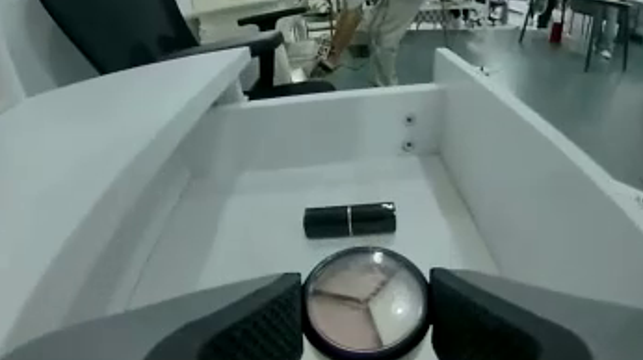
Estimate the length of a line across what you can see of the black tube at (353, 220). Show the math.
Physical span ≈ 7.2 cm
Edges: (303, 224), (394, 217)
Apparent span = sqrt((394 - 303)^2 + (224 - 217)^2) = 91 px
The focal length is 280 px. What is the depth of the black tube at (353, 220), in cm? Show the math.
Distance from the camera = focal length * physical span / apparent span = 280 * 7.2 / 91 = 22.2 cm
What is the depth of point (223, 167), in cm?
28.8
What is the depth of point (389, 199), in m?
0.253
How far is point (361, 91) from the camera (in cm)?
27.2
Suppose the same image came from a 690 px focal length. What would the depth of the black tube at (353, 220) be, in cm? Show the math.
Distance from the camera = focal length * physical span / apparent span = 690 * 7.2 / 91 = 54.6 cm
